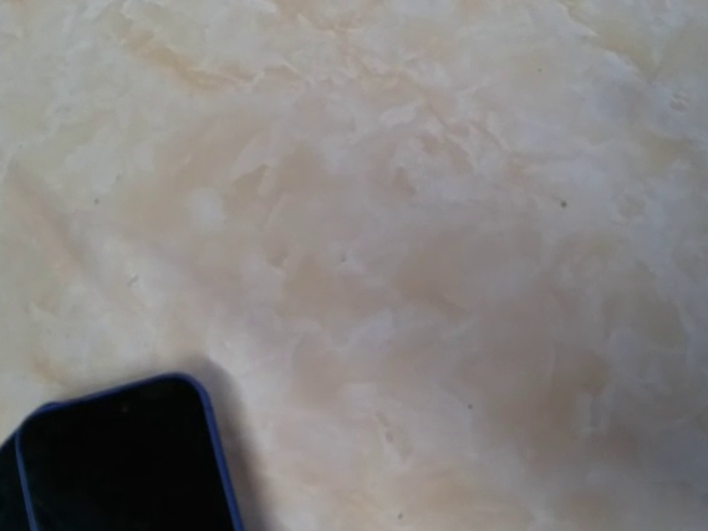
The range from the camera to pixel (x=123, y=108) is 25 centimeters.
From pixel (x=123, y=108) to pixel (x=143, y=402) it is 12 centimeters.
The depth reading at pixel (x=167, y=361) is 22 centimeters.
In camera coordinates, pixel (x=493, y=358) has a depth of 21 centimeters.
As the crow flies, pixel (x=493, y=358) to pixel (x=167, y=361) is 11 centimeters.
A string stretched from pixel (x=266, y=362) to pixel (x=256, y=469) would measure 4 centimeters.
